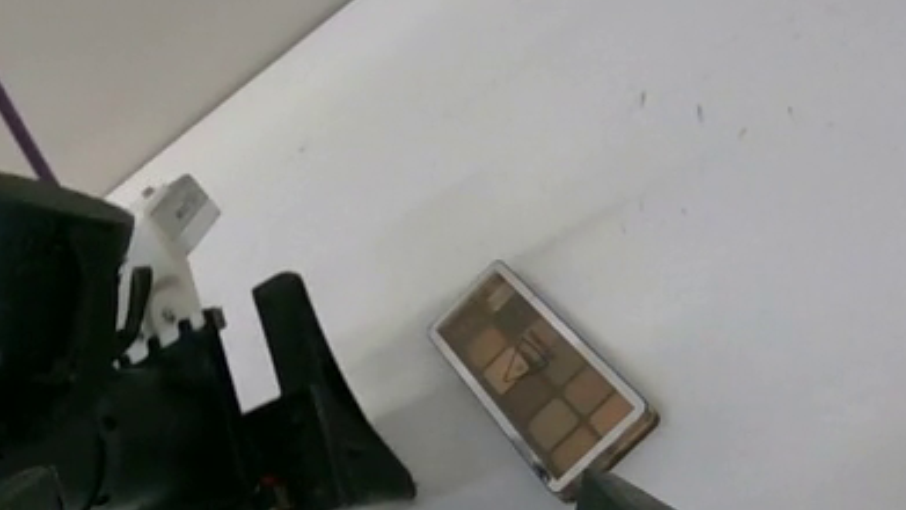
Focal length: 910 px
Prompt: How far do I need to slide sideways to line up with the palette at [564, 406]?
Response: 0.095 metres right

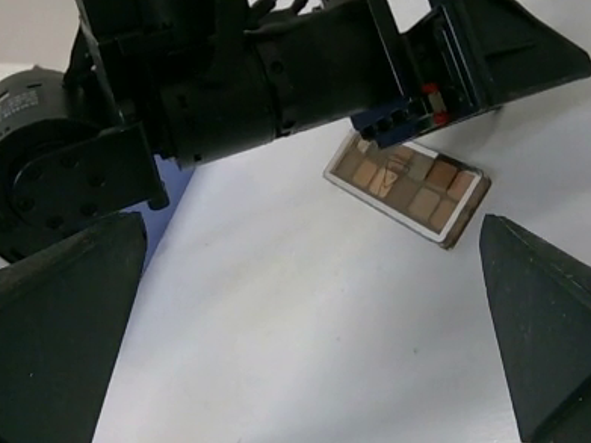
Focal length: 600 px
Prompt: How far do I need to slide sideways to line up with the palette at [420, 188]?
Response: 0.062 metres right

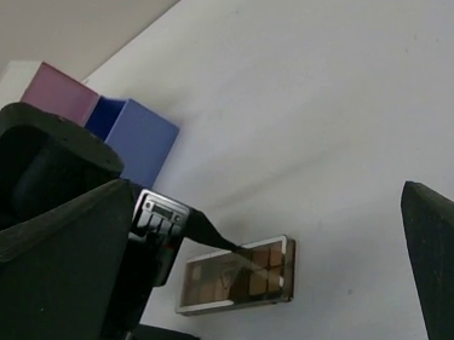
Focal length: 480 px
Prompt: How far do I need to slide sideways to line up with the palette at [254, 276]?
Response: 0.018 metres left

